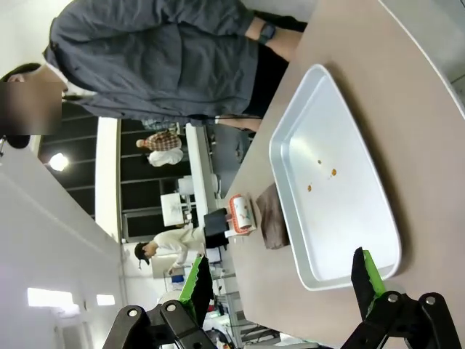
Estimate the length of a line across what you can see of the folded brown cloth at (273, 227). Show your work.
Real size ≈ 16.4 cm
Opposite edges: (264, 190), (278, 248)
Size in the image = √((278 - 264)² + (248 - 190)²) = 60 px
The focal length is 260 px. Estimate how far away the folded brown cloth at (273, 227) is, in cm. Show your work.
Distance = focal length × real size / size in the image = 260 × 16.4 / 60 = 71.1 cm
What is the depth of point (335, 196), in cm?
42.7
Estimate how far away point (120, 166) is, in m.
6.147
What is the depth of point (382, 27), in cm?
25.7
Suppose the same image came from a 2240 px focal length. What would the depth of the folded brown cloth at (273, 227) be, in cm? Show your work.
Distance = focal length × real size / size in the image = 2240 × 16.4 / 60 = 612.3 cm
